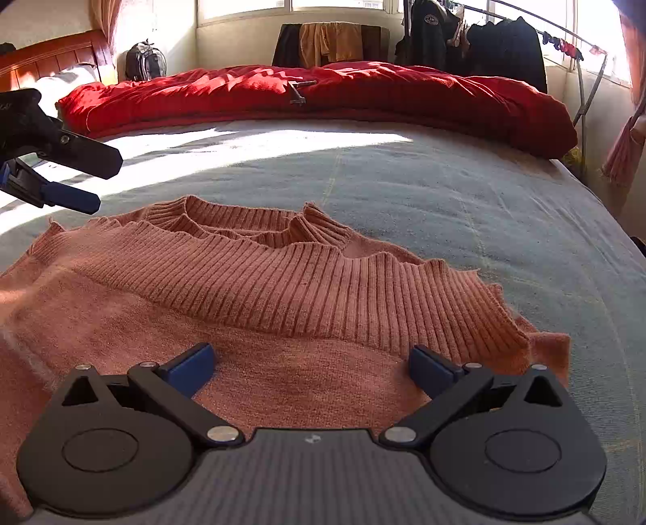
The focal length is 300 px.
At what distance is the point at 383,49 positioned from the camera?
1367mm

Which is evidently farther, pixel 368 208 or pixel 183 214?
pixel 368 208

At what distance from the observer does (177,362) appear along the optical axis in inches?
3.81

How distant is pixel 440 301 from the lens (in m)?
0.177

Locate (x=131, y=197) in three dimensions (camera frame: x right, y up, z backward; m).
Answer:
(-0.253, 0.112, -0.355)

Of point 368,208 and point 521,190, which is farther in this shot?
point 521,190

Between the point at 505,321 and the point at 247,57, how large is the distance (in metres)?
2.571

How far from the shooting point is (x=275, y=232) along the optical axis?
24.5 cm

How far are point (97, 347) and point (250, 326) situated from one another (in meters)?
0.096

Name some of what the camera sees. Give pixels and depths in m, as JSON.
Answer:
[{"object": "grey-blue bedspread", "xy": [404, 182], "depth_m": 0.353}, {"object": "red duvet", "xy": [323, 93], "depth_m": 0.624}]

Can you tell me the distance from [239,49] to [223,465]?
266.8 cm

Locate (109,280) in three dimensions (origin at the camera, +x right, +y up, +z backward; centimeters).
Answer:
(-14.9, -0.2, -18.5)

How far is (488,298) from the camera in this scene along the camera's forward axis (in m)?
0.172

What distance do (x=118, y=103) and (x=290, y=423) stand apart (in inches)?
43.51

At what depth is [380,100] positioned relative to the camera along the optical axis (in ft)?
2.002

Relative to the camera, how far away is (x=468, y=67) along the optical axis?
4.789ft

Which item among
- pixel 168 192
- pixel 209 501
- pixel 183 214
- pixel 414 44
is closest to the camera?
pixel 209 501

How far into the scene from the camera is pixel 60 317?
0.154m
